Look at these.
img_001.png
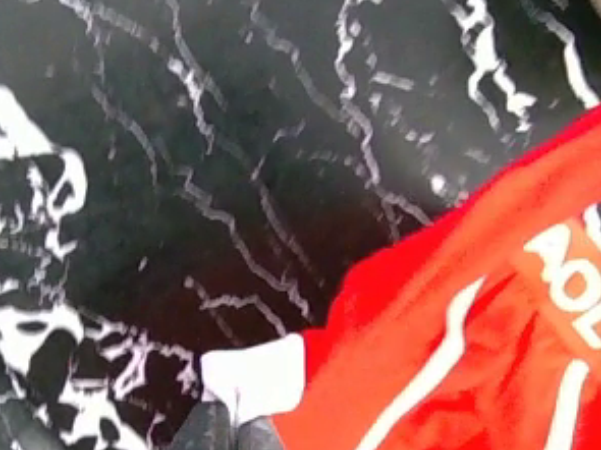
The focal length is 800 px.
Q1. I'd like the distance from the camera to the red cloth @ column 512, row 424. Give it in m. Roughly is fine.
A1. 0.30 m.

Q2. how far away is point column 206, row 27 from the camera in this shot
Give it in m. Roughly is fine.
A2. Estimated at 0.30 m.

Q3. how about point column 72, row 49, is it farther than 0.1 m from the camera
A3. yes

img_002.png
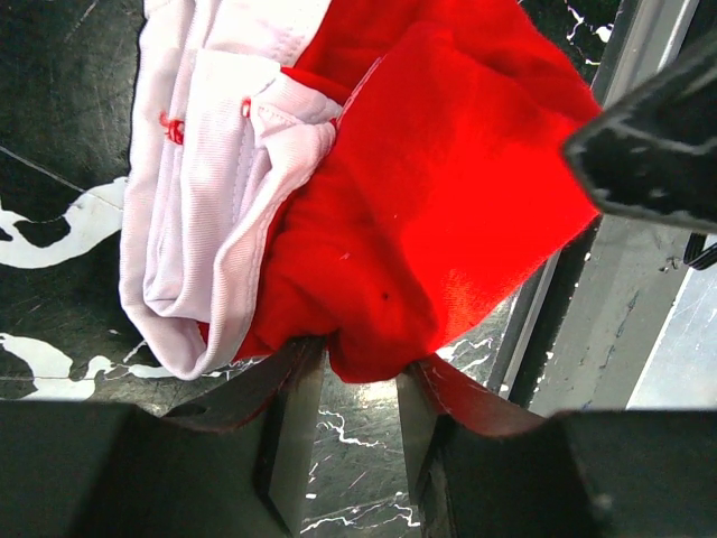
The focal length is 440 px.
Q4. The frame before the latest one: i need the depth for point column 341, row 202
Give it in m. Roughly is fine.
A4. Its depth is about 0.31 m.

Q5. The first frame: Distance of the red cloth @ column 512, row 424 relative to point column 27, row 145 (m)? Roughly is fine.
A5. About 0.20 m apart.

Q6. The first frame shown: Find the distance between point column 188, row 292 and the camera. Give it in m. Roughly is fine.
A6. 0.28 m or so.

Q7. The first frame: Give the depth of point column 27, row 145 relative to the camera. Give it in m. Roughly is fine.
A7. Roughly 0.26 m from the viewpoint.

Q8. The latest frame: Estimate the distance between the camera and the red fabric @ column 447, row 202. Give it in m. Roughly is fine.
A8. 0.09 m.

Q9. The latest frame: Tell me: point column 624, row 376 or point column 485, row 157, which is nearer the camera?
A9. Point column 485, row 157 is closer to the camera.

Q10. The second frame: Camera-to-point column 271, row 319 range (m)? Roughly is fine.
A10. Somewhere near 0.11 m.

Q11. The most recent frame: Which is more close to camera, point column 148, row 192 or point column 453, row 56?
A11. Point column 453, row 56 is closest.

